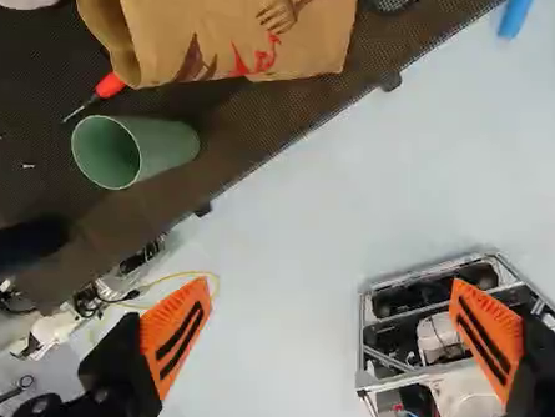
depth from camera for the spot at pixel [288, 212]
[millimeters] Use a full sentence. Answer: The estimated depth of the spot at pixel [288, 212] from the camera is 1217mm.
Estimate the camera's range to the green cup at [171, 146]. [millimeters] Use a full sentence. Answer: The green cup at [171, 146] lies at roughly 465mm from the camera.
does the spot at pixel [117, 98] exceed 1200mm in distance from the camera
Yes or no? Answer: No
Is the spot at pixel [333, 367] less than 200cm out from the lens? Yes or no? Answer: Yes
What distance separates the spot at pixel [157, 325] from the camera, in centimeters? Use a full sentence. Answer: In camera coordinates, the spot at pixel [157, 325] has a depth of 14.1cm.
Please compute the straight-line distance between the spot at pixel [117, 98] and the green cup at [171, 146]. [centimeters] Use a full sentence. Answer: The distance separating the spot at pixel [117, 98] and the green cup at [171, 146] is roughly 18.6cm.
